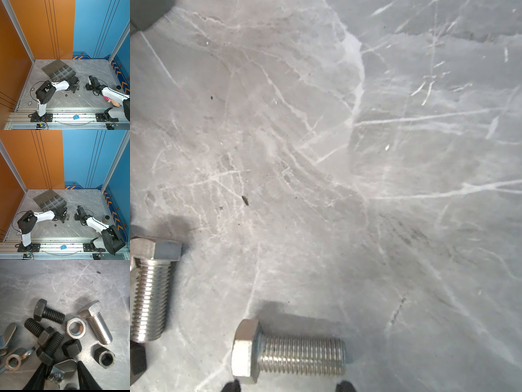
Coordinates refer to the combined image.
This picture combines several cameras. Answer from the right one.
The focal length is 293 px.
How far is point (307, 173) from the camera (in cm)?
15.7
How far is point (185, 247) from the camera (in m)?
0.165
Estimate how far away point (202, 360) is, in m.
0.153
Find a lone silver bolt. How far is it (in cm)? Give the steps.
Position in the image: (289, 355)
Edge pixels: (232, 351), (345, 351)
Size in the image = 345 − 232 = 113 px
Physical size ≈ 4.9 cm
Distance from the camera = focal length × physical size / size in the image = 293 × 4.9 / 113 = 12.7 cm
